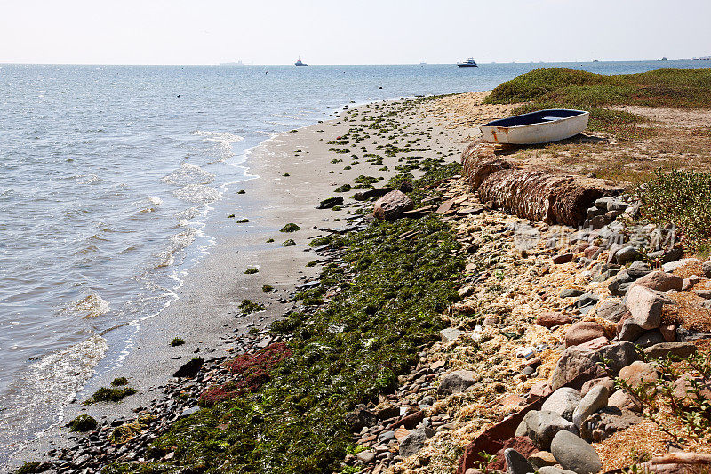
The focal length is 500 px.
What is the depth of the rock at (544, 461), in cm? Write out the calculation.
Opposite edges: (530, 461), (553, 456)
Actual size ≈ 23.5 cm
Apparent size = sqrt((553 - 530)^2 + (461 - 456)^2) = 24 px
Distance = focal length * actual size / apparent size = 500 * 23.5 / 24 = 489.6 cm
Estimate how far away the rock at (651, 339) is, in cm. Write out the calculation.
Opposite edges: (634, 343), (662, 334)
Actual size ≈ 34.8 cm
Apparent size = sqrt((662 - 634)^2 + (343 - 334)^2) = 29 px
Distance = focal length * actual size / apparent size = 500 * 34.8 / 29 = 600.0 cm
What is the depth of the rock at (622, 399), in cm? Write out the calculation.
Opposite edges: (607, 400), (640, 406)
Actual size ≈ 34.6 cm
Apparent size = sqrt((640 - 607)^2 + (406 - 400)^2) = 34 px
Distance = focal length * actual size / apparent size = 500 * 34.6 / 34 = 508.8 cm
